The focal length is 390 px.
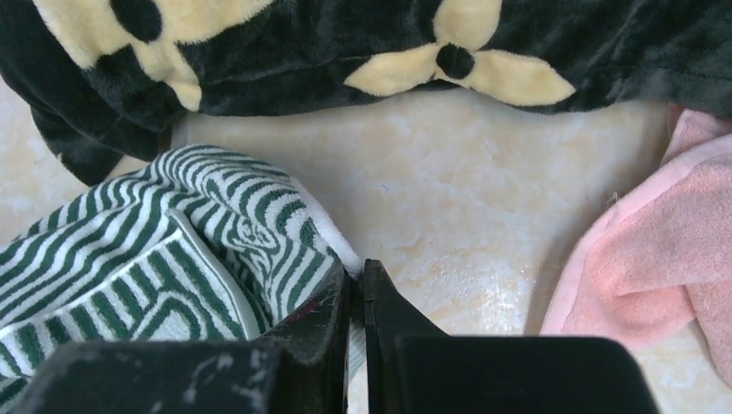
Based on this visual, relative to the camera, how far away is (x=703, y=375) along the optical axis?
11.22 inches

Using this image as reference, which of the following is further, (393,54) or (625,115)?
(625,115)

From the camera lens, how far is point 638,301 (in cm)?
28.3

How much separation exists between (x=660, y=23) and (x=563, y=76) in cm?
5.6

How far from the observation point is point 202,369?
0.105ft

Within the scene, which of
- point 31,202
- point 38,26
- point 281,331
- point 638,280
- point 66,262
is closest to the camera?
point 281,331

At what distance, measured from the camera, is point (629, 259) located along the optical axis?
0.275 metres

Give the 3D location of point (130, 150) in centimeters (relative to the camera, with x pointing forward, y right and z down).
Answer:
(33.0, -19.7, -4.8)

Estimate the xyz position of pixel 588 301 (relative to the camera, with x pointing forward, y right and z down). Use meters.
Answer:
(0.278, 0.160, 0.069)

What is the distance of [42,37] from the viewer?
24.1 cm

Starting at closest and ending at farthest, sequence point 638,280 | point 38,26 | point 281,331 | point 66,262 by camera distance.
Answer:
point 281,331
point 38,26
point 638,280
point 66,262

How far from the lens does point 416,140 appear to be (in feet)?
1.115

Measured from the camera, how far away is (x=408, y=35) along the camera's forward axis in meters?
0.252

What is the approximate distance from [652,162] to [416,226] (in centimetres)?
20.0

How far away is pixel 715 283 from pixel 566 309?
0.096m

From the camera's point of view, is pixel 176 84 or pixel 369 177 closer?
pixel 176 84

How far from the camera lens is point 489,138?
33.3 centimetres

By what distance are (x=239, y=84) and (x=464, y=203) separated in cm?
19.7

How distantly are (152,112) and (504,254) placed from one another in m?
0.298

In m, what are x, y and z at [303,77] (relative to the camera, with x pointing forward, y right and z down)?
(0.277, -0.044, -0.091)

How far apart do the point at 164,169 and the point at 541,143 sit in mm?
309

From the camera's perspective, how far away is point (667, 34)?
0.755 feet

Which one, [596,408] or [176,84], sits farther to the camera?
[176,84]
